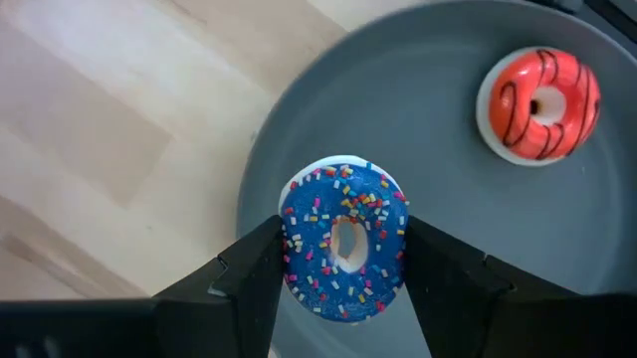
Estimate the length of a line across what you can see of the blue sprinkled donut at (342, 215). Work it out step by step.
Real size ≈ 4.9 cm
Opposite edges: (343, 156), (343, 321)
Size in the image = 321 - 156 = 165 px
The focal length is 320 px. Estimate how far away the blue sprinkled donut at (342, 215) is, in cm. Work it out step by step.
Depth = focal length × real size / size in the image = 320 × 4.9 / 165 = 9.5 cm
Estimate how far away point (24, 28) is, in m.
0.149
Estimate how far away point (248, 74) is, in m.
0.152
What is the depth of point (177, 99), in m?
0.153
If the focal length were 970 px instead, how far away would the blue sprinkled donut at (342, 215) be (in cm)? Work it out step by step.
Depth = focal length × real size / size in the image = 970 × 4.9 / 165 = 28.8 cm
